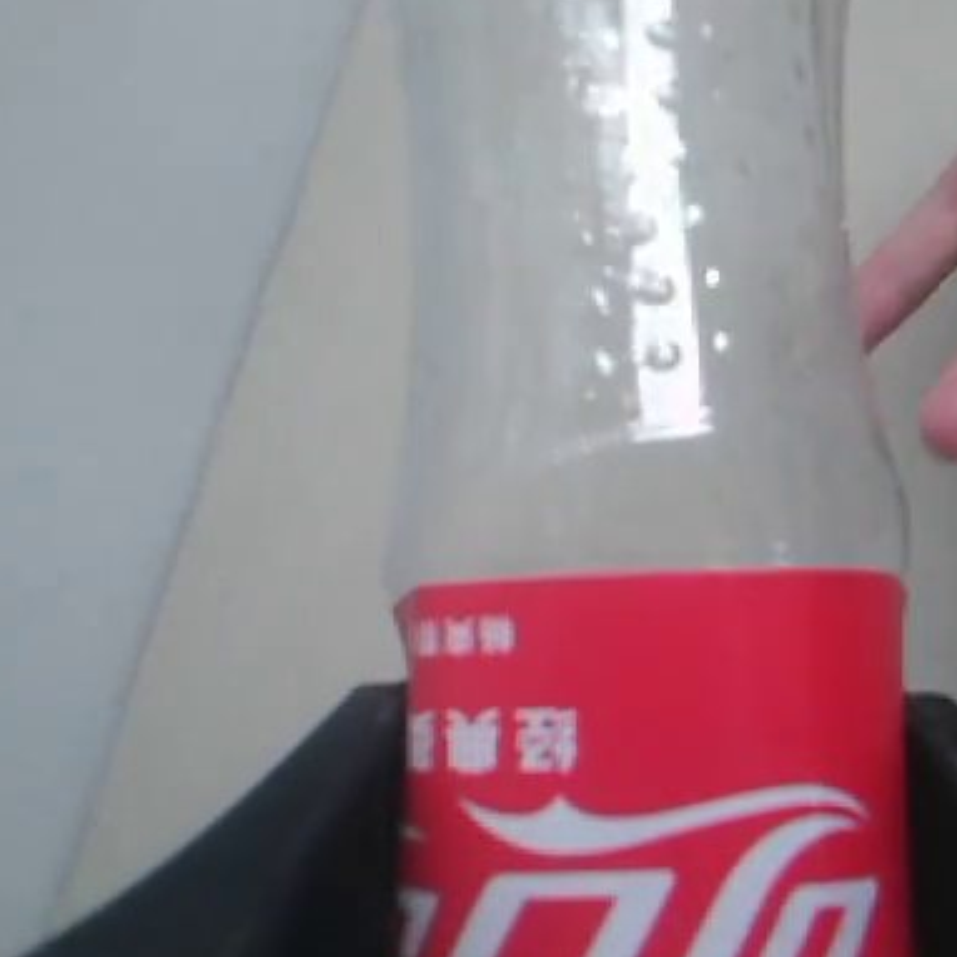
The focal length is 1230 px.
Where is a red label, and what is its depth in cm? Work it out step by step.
Pixel: (655, 880)
Edge pixels: (404, 839), (903, 839)
Size in the image = 903 − 404 = 499 px
True size ≈ 4.1 cm
Distance from the camera = focal length × true size ÷ size in the image = 1230 × 4.1 ÷ 499 = 10.1 cm
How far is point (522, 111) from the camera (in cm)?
11.7
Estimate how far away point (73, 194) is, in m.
0.408
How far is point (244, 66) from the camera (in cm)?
44.1
